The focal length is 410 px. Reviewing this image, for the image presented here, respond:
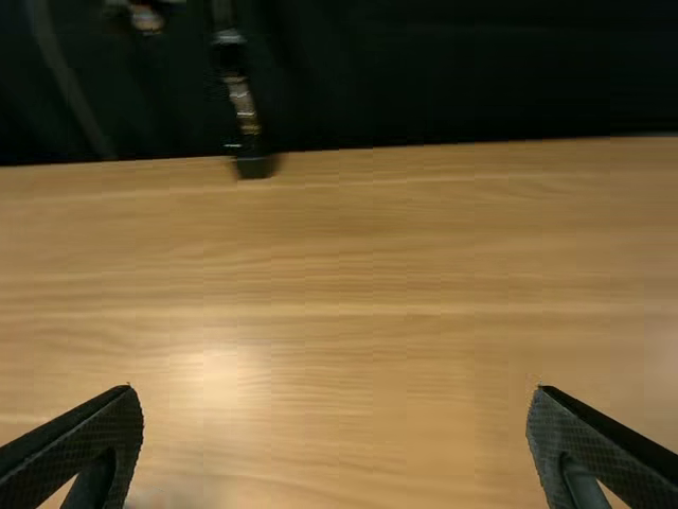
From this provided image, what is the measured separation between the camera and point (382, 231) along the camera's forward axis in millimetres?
460

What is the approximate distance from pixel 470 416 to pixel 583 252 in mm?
210

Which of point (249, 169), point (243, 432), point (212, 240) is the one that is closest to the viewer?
point (243, 432)

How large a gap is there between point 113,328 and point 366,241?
284mm

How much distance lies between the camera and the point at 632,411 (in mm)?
329

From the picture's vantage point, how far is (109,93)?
0.635m

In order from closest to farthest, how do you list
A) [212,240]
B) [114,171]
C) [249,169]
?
[212,240] < [249,169] < [114,171]

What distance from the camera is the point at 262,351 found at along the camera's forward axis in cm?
39.6

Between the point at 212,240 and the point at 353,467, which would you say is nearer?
the point at 353,467

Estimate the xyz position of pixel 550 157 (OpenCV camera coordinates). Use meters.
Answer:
(0.264, -0.120, 0.494)

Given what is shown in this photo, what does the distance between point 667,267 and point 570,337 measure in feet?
0.429

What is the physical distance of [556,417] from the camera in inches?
3.21

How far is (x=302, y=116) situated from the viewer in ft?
2.132

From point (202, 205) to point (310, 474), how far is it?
1.105 ft

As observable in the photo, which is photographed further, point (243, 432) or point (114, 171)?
point (114, 171)

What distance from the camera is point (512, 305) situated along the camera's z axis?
394mm

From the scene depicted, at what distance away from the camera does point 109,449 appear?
83mm

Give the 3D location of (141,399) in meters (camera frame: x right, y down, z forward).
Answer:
(-0.179, 0.134, 0.383)

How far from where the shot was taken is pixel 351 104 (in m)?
0.621

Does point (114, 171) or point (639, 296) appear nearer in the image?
point (639, 296)

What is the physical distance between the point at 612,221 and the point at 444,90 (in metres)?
0.283

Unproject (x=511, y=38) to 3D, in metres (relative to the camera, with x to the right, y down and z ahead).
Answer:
(0.225, -0.273, 0.511)

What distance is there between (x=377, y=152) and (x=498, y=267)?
21.7 centimetres
